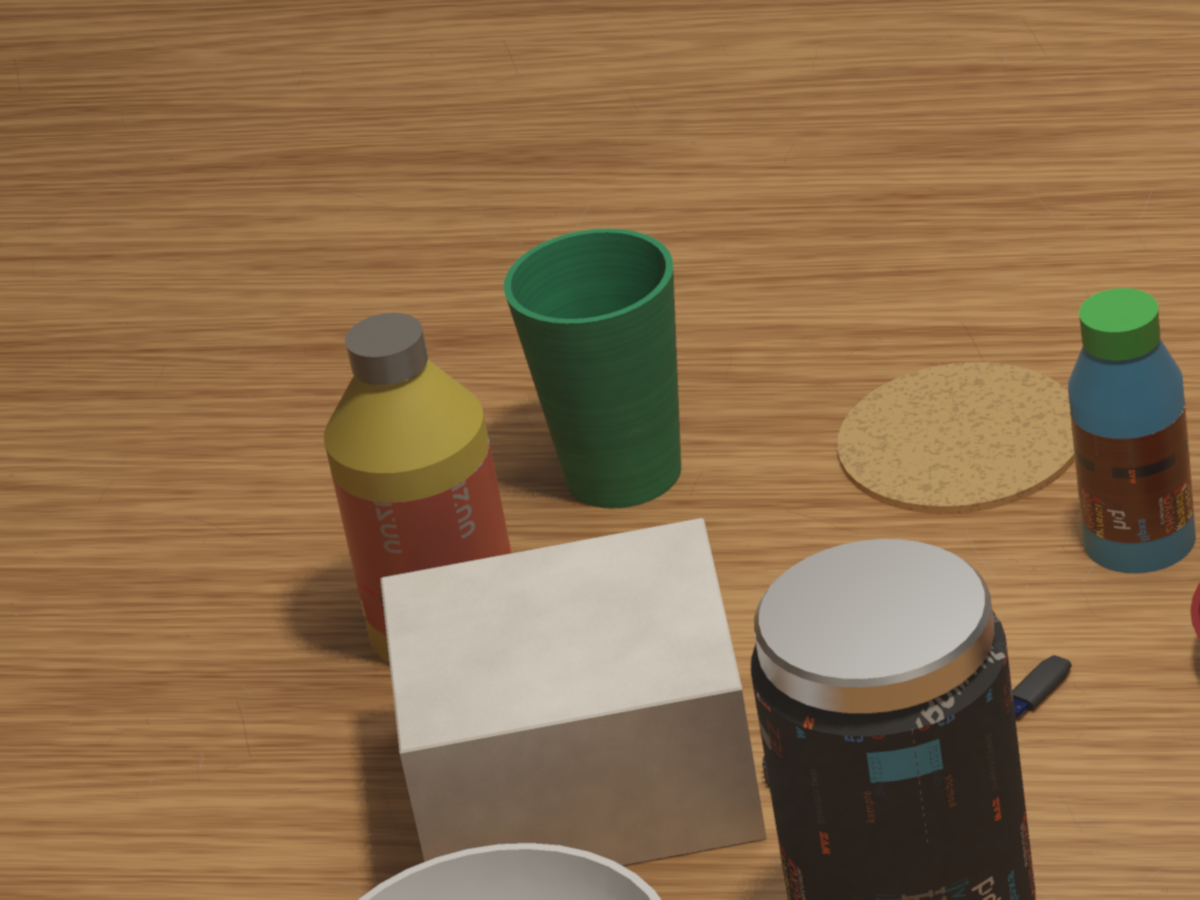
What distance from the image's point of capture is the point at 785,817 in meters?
1.399

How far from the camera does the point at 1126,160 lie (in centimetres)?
184.4

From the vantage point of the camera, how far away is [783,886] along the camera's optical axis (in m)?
1.476

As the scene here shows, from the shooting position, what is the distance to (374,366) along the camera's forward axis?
5.079ft

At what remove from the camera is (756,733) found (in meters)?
1.550

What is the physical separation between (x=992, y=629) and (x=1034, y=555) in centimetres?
25.0

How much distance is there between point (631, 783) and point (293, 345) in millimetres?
412

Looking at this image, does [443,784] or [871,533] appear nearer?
[443,784]

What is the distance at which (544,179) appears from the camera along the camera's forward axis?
1.907 metres

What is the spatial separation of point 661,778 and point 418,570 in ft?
0.518

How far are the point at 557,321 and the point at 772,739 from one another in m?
0.293

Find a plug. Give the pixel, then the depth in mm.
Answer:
[1040, 683], 1539 mm

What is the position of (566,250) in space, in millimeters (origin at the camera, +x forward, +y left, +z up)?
(1674, 14, 82)

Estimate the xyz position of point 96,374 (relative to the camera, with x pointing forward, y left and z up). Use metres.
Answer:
(1.827, 0.225, 0.034)

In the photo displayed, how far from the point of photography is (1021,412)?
5.540ft

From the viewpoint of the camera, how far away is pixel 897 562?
4.563 feet

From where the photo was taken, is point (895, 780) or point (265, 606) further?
point (265, 606)

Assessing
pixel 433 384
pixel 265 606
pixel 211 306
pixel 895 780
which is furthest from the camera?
pixel 211 306
